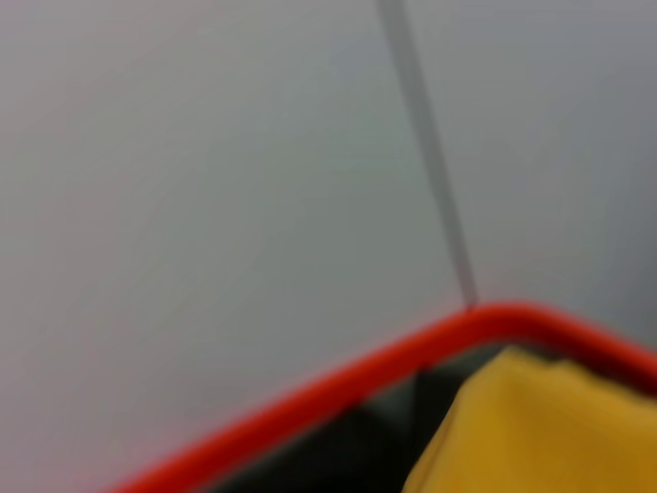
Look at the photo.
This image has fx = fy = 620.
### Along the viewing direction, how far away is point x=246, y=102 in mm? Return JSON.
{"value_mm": 266}

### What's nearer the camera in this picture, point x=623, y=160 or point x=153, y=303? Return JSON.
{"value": "point x=153, y=303"}

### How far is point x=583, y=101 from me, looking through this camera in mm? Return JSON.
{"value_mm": 352}

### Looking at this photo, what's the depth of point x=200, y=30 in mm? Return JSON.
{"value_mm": 248}

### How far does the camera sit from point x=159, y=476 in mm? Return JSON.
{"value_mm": 308}

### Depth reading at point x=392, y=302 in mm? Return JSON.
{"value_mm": 342}

